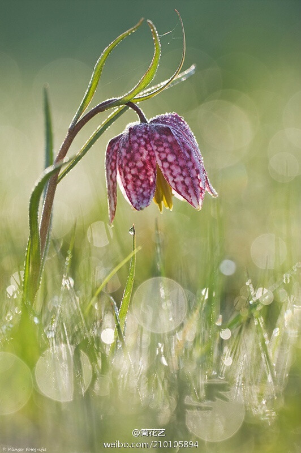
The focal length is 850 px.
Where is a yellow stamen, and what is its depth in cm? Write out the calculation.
Position in the image: (162, 192)
Edges: (157, 165), (167, 208)
Size in pixels = sqrt((167 - 157)**2 + (208 - 165)**2) = 44 px
Actual size ~ 1.7 cm
Distance from the camera = focal length * actual size / size in pixels = 850 * 1.7 / 44 = 32.8 cm
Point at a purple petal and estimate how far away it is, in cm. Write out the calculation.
Position in the image: (111, 174)
Edges: (110, 222), (112, 139)
Size in pixels = sqrt((112 - 110)**2 + (222 - 139)**2) = 83 px
Actual size ~ 3.2 cm
Distance from the camera = focal length * actual size / size in pixels = 850 * 3.2 / 83 = 32.8 cm
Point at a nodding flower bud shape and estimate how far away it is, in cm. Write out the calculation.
Position in the image: (156, 165)
Edges: (105, 166), (202, 162)
Size in pixels = sqrt((202 - 105)**2 + (166 - 162)**2) = 97 px
Actual size ~ 3.6 cm
Distance from the camera = focal length * actual size / size in pixels = 850 * 3.6 / 97 = 31.5 cm
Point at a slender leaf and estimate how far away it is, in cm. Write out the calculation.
Position in the image: (34, 235)
Edges: (25, 301), (46, 169)
Size in pixels = sqrt((46 - 25)**2 + (301 - 169)**2) = 134 px
Actual size ~ 4.7 cm
Distance from the camera = focal length * actual size / size in pixels = 850 * 4.7 / 134 = 29.8 cm
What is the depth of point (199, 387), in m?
0.272
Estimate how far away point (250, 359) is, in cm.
28.6
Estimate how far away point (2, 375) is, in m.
0.276
